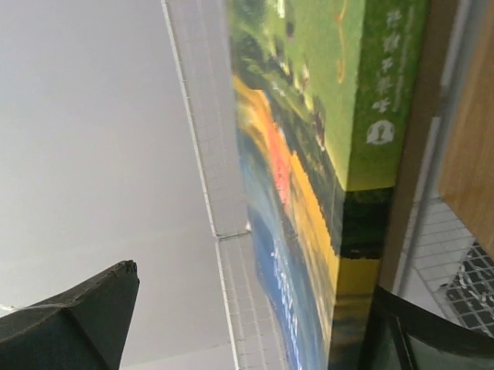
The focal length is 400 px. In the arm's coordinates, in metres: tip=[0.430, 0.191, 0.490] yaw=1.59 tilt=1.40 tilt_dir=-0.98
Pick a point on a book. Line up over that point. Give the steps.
Book: at (323, 52)
Going straight down, the gripper lands at: (408, 233)
Offset right in the picture ≈ -0.032 m
Offset up in the picture ≈ 0.084 m
Picture right, in the arm's axes = (cos(yaw), sin(yaw)) = (cos(1.59), sin(1.59)) = (-0.019, 1.000)
Picture up, in the arm's axes = (-sin(yaw), cos(yaw)) = (-1.000, -0.019)
Move = offset right · picture right + offset up · picture up = -0.032 · (-0.019, 1.000) + 0.084 · (-1.000, -0.019) = (-0.083, -0.034) m
Goal = tip + move = (0.430, 0.191) + (-0.083, -0.034) = (0.347, 0.157) m
Length of the move = √((-0.083)² + (-0.034)²) = 0.090 m
Already lined up (within 0.02 m)? 0.090 ≥ 0.02, so no
